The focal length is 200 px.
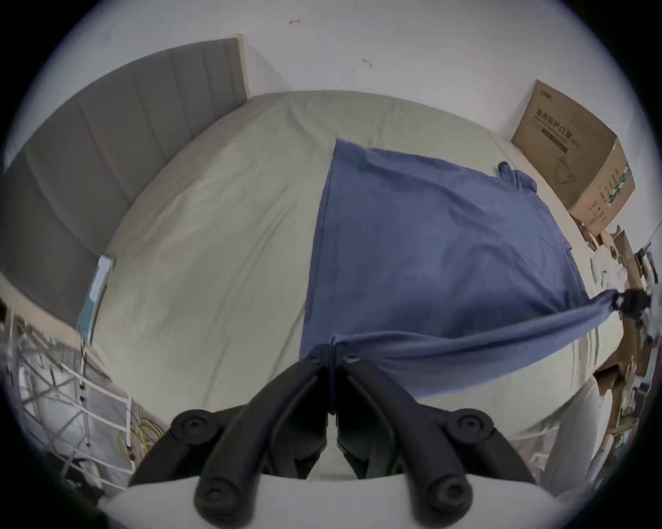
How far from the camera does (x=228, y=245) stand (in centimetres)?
23.4

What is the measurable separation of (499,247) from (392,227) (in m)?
0.190

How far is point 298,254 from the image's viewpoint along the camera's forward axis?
229 millimetres

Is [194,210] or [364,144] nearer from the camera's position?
[194,210]

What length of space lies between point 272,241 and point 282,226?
0.026 metres

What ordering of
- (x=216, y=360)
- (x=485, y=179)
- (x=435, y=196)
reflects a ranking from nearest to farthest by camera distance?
(x=216, y=360) → (x=435, y=196) → (x=485, y=179)

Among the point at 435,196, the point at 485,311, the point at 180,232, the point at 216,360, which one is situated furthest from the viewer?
the point at 435,196

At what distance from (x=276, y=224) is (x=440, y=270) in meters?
0.220

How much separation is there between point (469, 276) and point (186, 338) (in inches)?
13.97

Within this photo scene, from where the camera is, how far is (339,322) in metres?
0.190

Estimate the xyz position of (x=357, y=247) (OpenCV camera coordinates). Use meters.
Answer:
(0.032, -0.022, 0.235)

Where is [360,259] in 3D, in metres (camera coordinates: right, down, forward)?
(0.034, -0.007, 0.227)

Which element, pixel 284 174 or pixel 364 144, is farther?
pixel 364 144

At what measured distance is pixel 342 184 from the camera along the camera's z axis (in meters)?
0.294

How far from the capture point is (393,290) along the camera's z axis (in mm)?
207

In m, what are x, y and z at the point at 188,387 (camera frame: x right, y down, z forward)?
(-0.153, 0.131, 0.146)

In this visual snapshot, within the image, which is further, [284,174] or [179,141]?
[179,141]

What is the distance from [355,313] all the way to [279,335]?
0.081 meters

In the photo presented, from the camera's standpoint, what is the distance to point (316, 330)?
0.186 m

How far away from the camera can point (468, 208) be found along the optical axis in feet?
0.934

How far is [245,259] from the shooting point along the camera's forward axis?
225mm

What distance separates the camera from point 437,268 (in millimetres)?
222

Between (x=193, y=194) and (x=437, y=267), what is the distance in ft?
1.361
